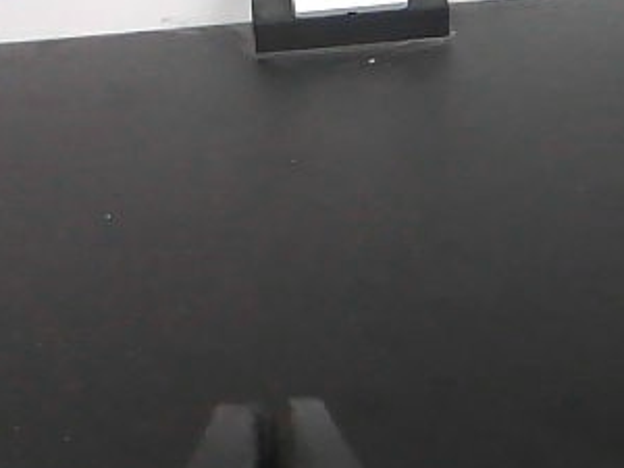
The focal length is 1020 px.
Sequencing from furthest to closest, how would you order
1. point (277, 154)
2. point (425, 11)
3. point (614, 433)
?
point (425, 11) > point (277, 154) > point (614, 433)

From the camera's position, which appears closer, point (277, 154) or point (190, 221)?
point (190, 221)

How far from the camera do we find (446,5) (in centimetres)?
75.6

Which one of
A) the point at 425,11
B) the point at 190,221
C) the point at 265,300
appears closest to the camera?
the point at 265,300

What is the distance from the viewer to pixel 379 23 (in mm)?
756

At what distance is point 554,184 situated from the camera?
528mm

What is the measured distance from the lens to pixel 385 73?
2.280 ft

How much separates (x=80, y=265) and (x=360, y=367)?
155mm

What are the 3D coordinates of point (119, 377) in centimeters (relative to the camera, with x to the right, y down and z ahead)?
(-7.4, 5.5, 39.2)

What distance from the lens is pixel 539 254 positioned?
0.464 meters

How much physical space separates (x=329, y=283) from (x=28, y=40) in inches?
18.98

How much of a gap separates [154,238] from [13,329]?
93 mm

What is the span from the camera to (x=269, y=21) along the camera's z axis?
0.751 metres

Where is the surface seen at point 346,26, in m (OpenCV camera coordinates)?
(0.025, -0.154, 0.754)

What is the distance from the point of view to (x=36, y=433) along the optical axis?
0.363m

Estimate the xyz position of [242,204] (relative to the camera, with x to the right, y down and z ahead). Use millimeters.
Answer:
(-36, -15, 525)

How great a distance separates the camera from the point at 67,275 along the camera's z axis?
465mm

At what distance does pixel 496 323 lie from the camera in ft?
1.365

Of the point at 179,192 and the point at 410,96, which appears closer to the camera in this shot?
the point at 179,192

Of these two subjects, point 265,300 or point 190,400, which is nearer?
point 190,400

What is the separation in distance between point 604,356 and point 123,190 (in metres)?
0.271

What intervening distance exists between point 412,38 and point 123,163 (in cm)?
27.8

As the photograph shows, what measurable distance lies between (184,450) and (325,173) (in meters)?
0.236
